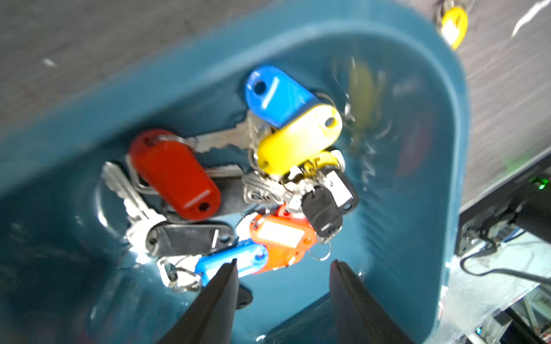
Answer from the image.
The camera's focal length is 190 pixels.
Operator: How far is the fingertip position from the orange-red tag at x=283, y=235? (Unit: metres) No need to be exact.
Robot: Approx. 0.04 meters
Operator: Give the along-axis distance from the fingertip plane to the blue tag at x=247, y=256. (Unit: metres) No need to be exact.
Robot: Approx. 0.03 meters
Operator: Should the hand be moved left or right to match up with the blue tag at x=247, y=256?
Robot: Left
